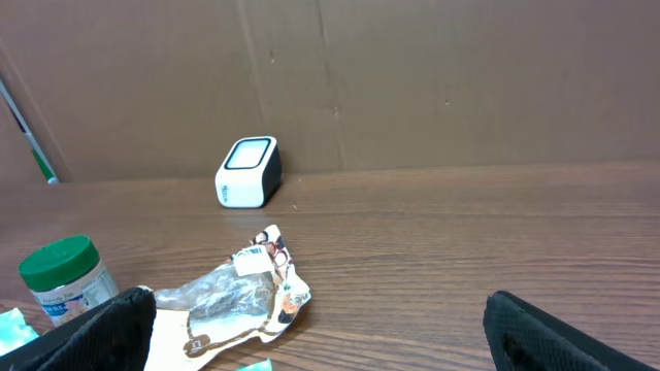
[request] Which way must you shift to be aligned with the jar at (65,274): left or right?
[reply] left
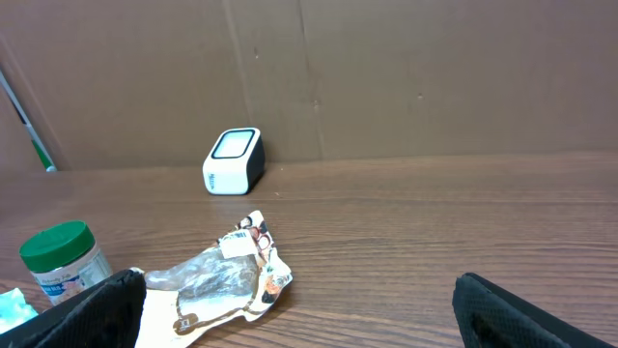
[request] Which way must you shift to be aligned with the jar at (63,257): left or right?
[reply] left
